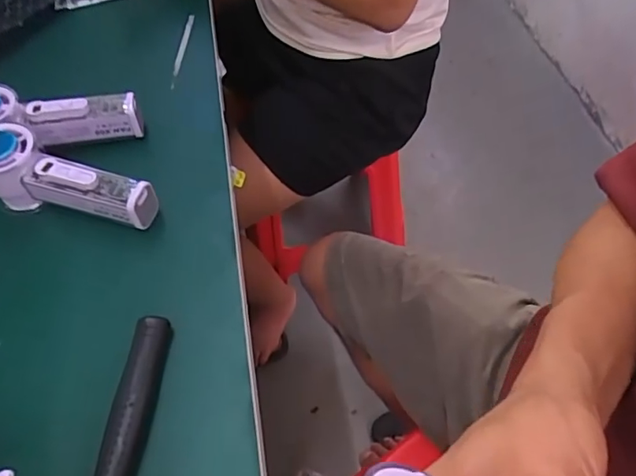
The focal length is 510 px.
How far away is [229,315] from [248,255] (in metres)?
0.543

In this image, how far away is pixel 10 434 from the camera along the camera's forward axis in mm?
348

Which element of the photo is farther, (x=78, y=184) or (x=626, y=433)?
(x=78, y=184)

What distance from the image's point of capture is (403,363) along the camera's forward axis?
1.794ft

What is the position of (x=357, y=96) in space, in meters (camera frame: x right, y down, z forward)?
(0.057, -0.205, 0.722)

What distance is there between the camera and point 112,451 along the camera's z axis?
32.2cm

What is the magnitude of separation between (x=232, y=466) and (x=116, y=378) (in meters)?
0.112

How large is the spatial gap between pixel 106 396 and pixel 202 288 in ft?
0.327

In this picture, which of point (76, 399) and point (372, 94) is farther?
point (372, 94)

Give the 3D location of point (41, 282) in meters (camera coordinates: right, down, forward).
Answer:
(-0.216, 0.034, 0.409)

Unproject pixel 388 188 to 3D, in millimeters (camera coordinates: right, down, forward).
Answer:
(152, -107, 1070)

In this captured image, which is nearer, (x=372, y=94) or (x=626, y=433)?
(x=626, y=433)

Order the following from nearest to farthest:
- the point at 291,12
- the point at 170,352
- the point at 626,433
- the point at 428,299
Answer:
the point at 626,433, the point at 170,352, the point at 428,299, the point at 291,12

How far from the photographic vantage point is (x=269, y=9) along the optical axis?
28.49 inches

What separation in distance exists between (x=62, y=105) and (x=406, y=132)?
47.6 centimetres

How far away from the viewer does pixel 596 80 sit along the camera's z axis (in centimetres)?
133.2

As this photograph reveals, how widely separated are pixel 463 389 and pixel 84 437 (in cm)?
33.8

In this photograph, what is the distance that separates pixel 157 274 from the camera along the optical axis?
413 mm

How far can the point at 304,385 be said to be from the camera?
3.459 ft

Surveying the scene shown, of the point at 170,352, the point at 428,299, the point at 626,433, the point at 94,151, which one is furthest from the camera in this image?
the point at 428,299

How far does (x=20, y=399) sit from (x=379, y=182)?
835 millimetres

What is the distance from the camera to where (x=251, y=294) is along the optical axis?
100.1cm

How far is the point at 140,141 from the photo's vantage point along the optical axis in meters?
0.488
